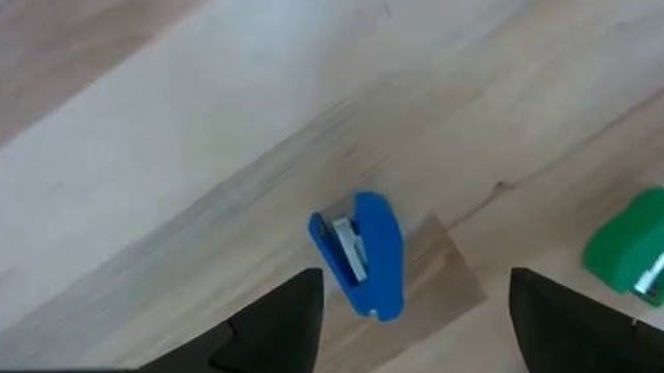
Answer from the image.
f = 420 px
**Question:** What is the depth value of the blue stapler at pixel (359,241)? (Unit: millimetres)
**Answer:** approx. 126 millimetres

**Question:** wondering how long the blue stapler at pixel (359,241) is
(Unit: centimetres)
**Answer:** approx. 3.5 centimetres

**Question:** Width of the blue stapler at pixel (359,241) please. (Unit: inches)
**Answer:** approx. 0.9 inches

